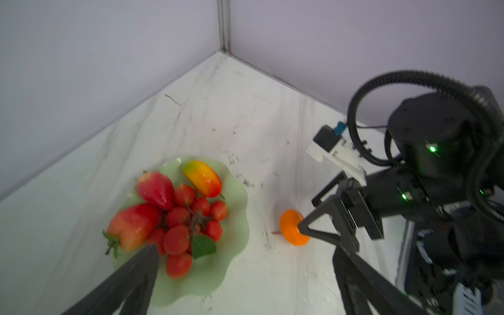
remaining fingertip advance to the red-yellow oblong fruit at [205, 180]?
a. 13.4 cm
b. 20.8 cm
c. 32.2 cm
b. 20.8 cm

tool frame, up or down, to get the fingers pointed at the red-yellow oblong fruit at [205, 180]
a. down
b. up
a. down

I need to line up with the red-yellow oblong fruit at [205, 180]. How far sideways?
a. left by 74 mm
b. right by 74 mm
a. left by 74 mm

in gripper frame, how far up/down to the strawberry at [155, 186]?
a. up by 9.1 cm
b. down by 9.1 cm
b. down by 9.1 cm

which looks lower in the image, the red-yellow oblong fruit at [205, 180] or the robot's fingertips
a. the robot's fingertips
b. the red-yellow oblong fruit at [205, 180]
a. the robot's fingertips

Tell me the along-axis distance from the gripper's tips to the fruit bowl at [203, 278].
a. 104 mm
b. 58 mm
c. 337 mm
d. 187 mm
a. 104 mm

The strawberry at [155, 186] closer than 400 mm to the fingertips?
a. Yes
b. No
a. Yes

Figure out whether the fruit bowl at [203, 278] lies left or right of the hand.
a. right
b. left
b. left

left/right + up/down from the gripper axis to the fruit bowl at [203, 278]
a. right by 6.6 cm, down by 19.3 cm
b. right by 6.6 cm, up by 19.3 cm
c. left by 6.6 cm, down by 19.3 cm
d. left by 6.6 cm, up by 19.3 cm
c. left by 6.6 cm, down by 19.3 cm

